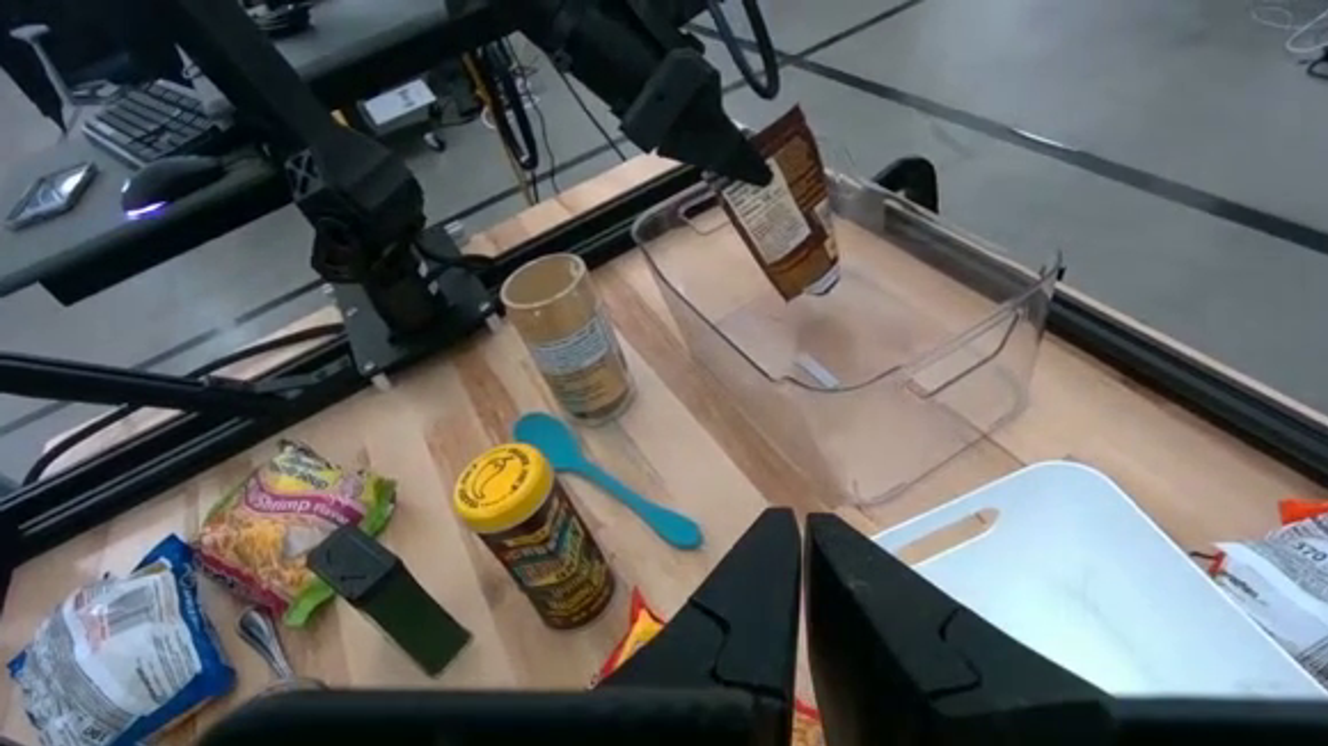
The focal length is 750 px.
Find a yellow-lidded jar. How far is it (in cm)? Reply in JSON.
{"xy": [511, 502], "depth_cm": 35.4}
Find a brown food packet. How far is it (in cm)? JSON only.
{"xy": [781, 213], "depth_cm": 50.6}
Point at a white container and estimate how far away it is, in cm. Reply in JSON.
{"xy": [1077, 575], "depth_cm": 36.1}
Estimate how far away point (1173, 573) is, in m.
0.294
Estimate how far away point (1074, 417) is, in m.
0.452
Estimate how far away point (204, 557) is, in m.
0.497
